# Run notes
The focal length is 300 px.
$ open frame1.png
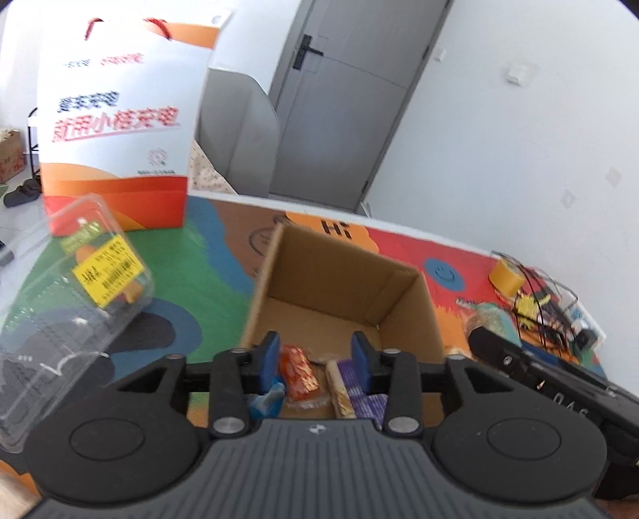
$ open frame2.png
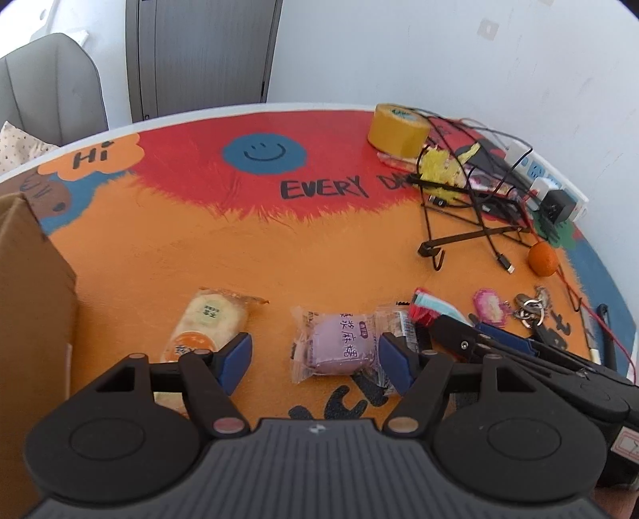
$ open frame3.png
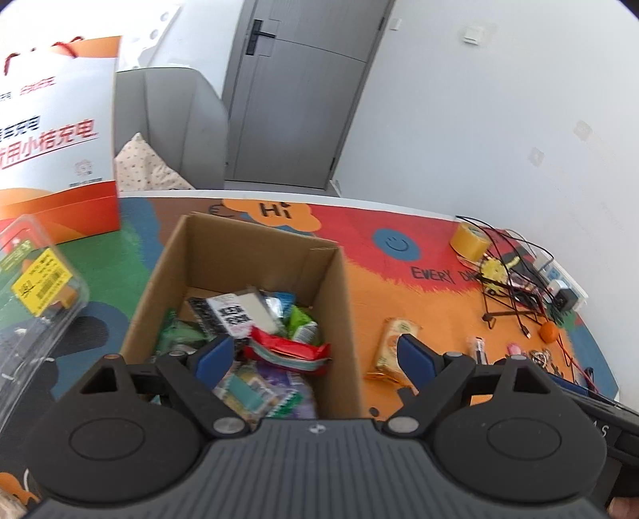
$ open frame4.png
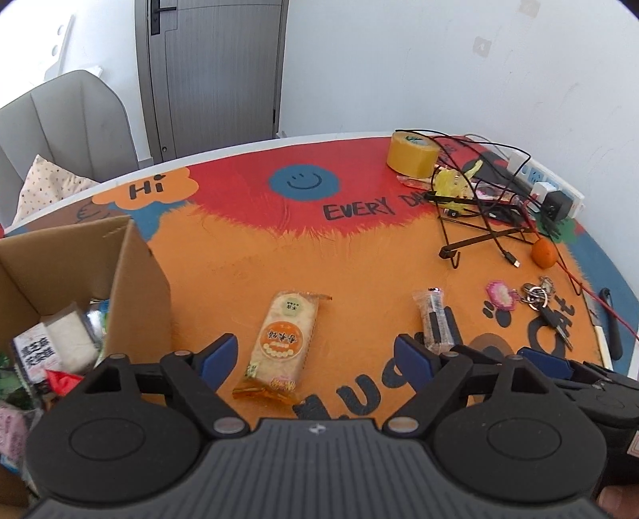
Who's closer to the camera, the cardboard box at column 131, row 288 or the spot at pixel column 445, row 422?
The nearer one is the spot at pixel column 445, row 422.
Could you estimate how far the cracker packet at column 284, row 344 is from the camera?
Somewhere near 20.5 cm.
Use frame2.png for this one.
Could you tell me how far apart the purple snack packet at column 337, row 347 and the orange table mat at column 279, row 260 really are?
My estimate is 9.0 cm.
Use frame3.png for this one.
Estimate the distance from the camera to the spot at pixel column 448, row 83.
Roughly 102.4 cm.
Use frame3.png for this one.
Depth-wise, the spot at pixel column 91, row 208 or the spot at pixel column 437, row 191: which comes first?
It's the spot at pixel column 91, row 208.
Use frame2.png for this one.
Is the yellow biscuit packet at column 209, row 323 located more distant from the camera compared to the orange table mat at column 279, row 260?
nope
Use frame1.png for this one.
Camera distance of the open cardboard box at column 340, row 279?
It's about 30.8 cm away.
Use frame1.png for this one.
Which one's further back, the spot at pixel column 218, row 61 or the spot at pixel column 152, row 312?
The spot at pixel column 218, row 61 is deeper.
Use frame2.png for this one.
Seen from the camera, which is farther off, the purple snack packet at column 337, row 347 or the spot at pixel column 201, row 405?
The farther one is the purple snack packet at column 337, row 347.
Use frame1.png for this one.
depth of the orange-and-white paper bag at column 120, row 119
The depth is 24.0 cm.
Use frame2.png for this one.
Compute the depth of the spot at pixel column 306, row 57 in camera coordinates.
Roughly 118.2 cm from the viewpoint.
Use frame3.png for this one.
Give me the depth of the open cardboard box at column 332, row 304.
27.4 cm or so.
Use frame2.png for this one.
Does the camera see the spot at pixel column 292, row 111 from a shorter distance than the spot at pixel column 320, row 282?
nope
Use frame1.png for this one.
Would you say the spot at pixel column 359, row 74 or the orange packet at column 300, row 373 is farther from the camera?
Probably the spot at pixel column 359, row 74.
